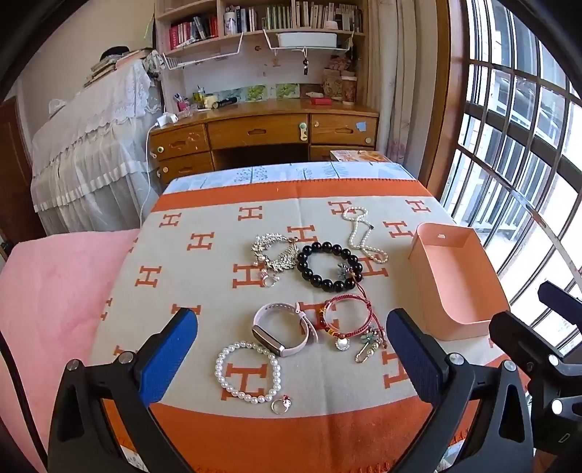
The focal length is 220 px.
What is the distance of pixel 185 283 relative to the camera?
320mm

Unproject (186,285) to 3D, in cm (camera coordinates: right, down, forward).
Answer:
(-16.0, 5.9, 31.6)

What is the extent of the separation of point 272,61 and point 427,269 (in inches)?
60.63

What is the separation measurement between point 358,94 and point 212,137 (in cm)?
88.7

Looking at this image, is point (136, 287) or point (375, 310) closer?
point (375, 310)

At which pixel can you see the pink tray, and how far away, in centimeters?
(458, 287), 25.6 centimeters

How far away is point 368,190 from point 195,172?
37.73 inches

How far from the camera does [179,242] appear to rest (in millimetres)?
400

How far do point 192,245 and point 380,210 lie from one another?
1.208 ft

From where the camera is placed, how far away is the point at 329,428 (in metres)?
0.161

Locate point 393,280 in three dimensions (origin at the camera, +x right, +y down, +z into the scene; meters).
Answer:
(0.146, 0.047, 0.287)

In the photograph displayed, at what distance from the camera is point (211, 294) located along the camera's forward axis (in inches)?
11.81

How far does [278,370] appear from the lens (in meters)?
0.214

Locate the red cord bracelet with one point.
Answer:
(343, 320)

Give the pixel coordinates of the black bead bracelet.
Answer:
(329, 267)

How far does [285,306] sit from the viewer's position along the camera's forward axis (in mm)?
268

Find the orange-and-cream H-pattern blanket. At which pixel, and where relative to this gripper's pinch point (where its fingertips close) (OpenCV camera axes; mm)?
(203, 269), offset (-138, 1, 210)

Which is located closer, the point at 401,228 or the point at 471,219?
the point at 401,228

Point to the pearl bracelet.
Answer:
(248,371)

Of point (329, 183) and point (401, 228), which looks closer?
point (401, 228)

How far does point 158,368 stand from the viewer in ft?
0.214

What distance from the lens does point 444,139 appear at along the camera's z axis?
0.678 meters

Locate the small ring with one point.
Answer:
(280,404)
